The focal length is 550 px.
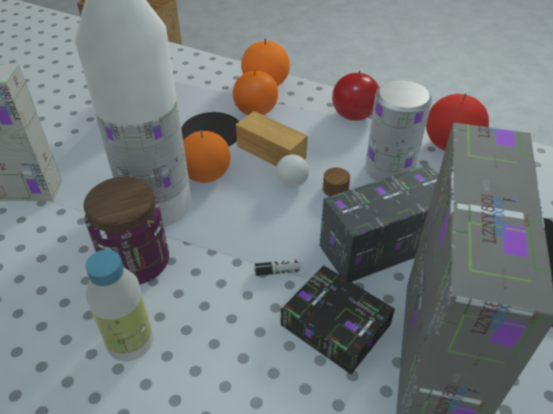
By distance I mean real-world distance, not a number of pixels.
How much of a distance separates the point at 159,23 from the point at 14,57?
562mm

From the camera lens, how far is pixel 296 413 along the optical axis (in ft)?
1.638

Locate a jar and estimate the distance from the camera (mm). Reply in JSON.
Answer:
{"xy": [128, 225], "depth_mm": 534}

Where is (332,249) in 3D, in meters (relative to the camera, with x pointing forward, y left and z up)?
(0.608, -0.062, -0.048)

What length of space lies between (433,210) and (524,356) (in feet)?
0.528

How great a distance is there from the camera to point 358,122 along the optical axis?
32.07 inches

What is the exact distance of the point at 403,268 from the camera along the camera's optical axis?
2.033ft

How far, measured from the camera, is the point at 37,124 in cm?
64.4

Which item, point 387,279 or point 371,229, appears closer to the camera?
point 371,229

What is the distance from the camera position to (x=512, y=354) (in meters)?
0.351

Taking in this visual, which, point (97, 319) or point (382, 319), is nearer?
point (97, 319)

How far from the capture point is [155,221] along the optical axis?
1.829 ft

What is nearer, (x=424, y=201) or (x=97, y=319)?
(x=97, y=319)

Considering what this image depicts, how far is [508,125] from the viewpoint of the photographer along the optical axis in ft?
6.498

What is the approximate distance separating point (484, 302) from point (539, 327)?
0.037m

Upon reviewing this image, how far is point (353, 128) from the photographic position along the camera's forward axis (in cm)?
80.4

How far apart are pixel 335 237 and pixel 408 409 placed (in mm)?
206

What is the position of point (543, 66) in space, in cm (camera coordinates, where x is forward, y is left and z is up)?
(226.6, -109.4, 57.7)
